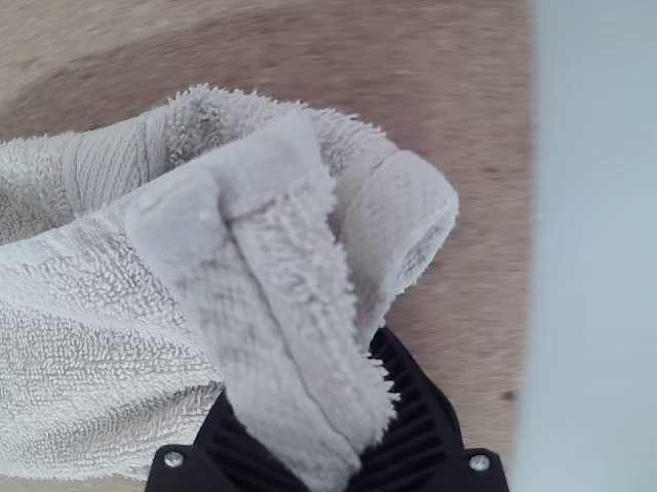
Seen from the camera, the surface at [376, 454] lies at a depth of 10.4 cm.
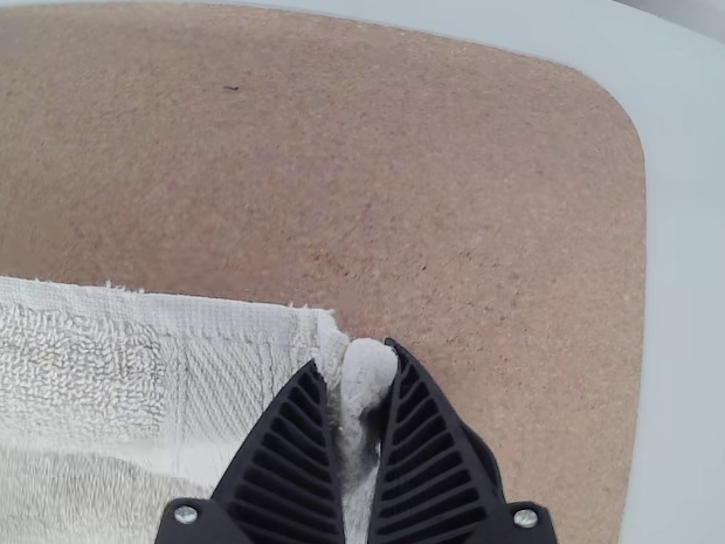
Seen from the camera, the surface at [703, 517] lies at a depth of 21.8 cm.
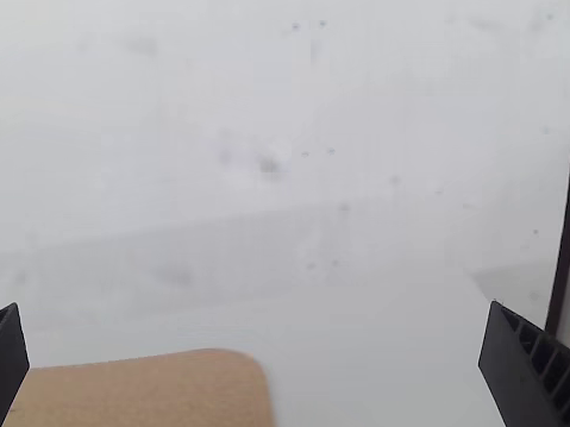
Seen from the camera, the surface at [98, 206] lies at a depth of 73.8 cm.
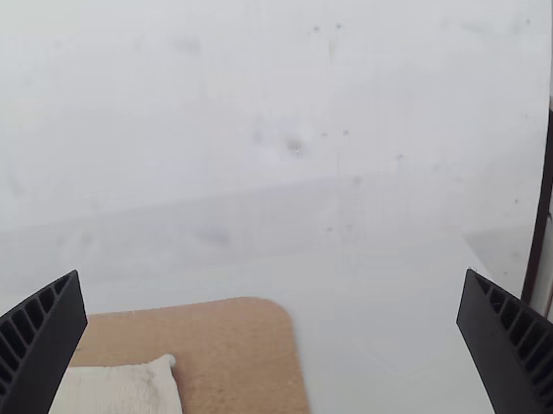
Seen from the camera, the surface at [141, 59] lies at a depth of 66.2 cm.
